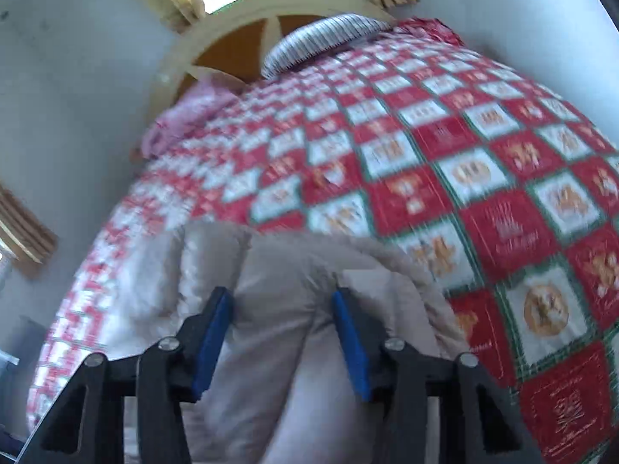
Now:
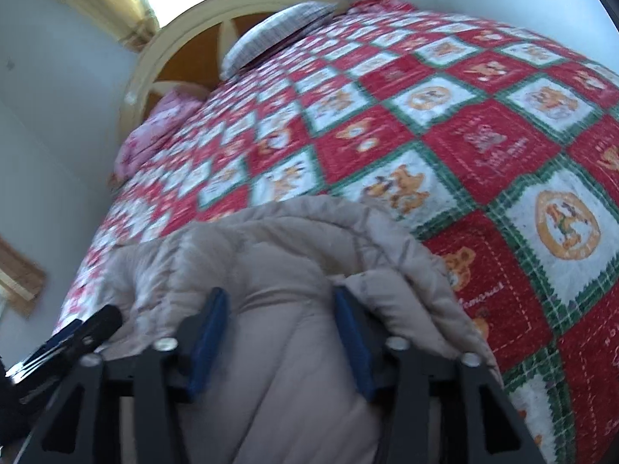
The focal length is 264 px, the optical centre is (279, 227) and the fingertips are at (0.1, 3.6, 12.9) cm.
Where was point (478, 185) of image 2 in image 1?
[492, 266]
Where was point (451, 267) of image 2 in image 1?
[460, 323]
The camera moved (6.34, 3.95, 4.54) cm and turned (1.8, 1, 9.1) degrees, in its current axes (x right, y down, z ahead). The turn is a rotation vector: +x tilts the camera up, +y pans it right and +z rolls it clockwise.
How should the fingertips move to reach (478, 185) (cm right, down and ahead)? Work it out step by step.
Match in image 1: (492, 266)
Lens distortion: too large to triangulate
Depth: about 13.9 cm
Right of the camera: about 13.5 cm
Down from the camera: about -2.9 cm
Offset = (right, down, depth) - fingertips = (13.5, -2.9, 13.9) - (0.1, 3.6, 12.9) = (13.4, -6.5, 1.0) cm
If I closed now, would that point be between the fingertips? no
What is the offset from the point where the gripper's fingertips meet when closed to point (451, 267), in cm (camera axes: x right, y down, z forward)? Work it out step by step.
Match in image 1: (460, 323)
Lens distortion: too large to triangulate
Depth: about 12.6 cm
Right of the camera: about 9.8 cm
Down from the camera: about 2.3 cm
Offset = (right, down, depth) - fingertips = (9.8, 2.3, 12.6) - (0.1, 3.6, 12.9) = (9.7, -1.3, -0.3) cm
If I closed now, would that point be between the fingertips? no
